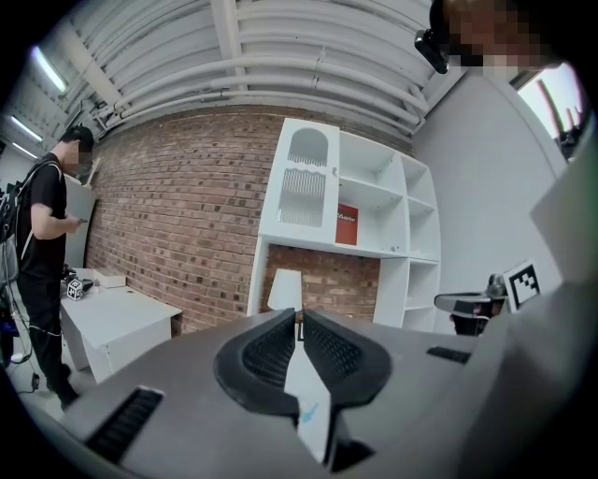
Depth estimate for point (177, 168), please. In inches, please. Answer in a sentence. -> Point (177, 168) sits about 34.6in away.
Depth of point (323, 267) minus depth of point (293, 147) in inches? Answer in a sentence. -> It's 10.0in farther away.
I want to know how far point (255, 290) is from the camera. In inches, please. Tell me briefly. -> Approximately 21.4in.
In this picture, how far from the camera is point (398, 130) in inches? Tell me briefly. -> Roughly 46.5in.
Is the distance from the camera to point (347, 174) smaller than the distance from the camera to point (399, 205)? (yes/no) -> No.
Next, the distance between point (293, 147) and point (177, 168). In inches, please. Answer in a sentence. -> It comes to 40.1in.
